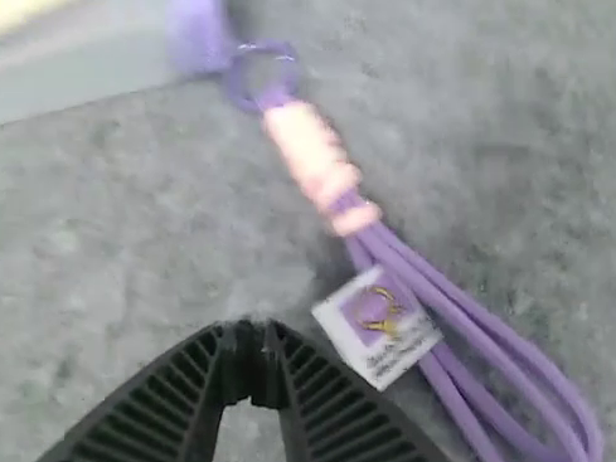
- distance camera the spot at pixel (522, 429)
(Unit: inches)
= 6.2
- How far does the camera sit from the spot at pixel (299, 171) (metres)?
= 0.175
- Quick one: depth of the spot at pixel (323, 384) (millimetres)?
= 111
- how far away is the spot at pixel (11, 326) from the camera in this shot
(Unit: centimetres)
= 16.1
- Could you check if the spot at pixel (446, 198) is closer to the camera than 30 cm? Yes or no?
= Yes.
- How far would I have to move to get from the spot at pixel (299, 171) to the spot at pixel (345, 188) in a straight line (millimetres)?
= 15
